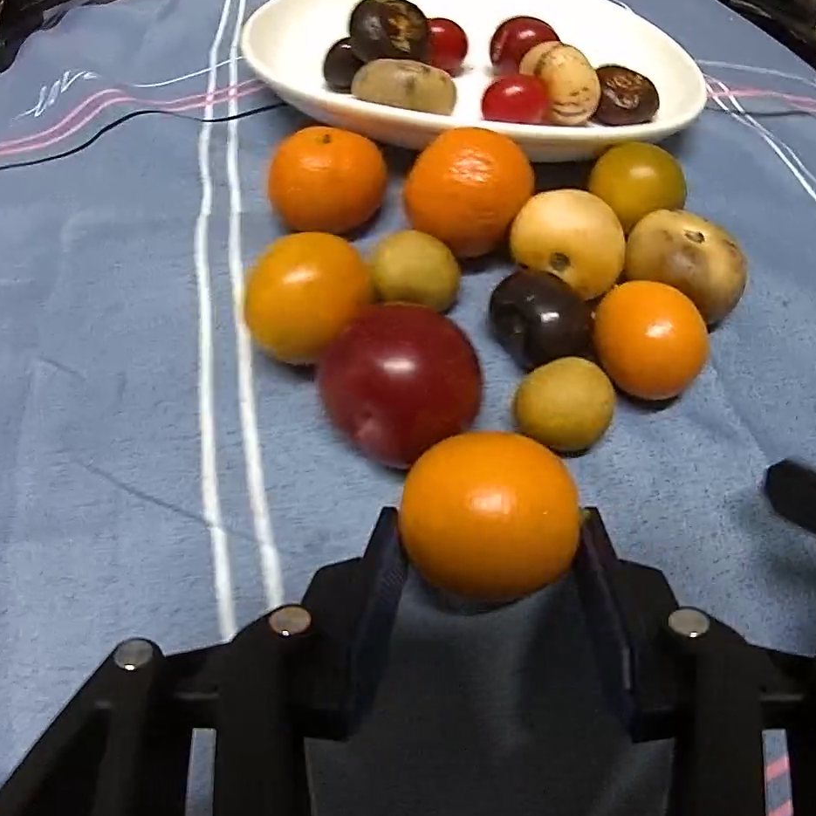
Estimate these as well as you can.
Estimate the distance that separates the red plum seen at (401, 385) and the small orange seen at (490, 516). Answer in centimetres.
3.7 centimetres
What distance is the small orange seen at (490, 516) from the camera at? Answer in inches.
3.9 inches
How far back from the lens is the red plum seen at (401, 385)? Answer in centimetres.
11.8 centimetres
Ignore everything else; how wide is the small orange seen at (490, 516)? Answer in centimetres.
3.7 centimetres
